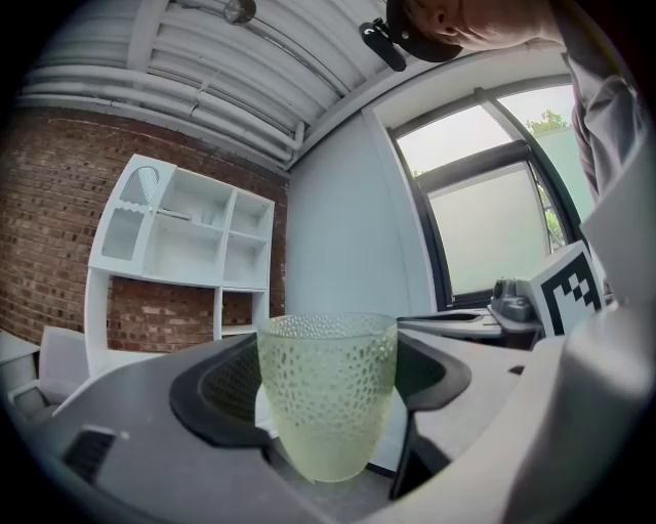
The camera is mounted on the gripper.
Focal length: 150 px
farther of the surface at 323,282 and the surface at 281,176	surface at 281,176
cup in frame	Yes.
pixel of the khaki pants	No khaki pants visible.
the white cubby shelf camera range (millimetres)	810
